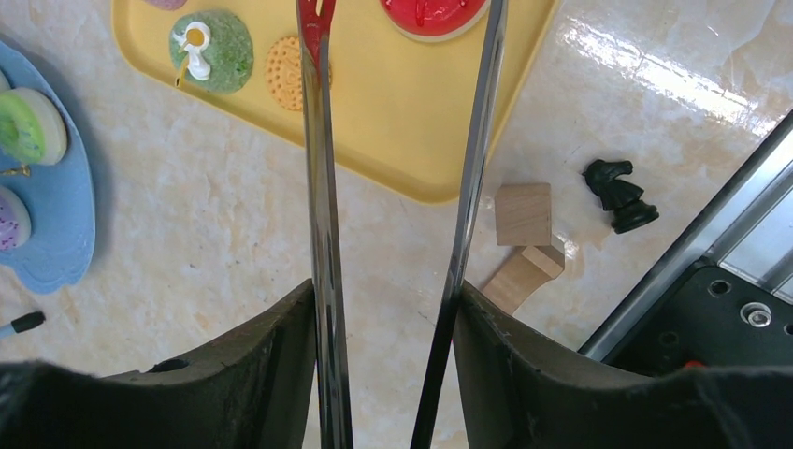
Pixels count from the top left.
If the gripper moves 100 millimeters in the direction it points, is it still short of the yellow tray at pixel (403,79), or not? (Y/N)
Y
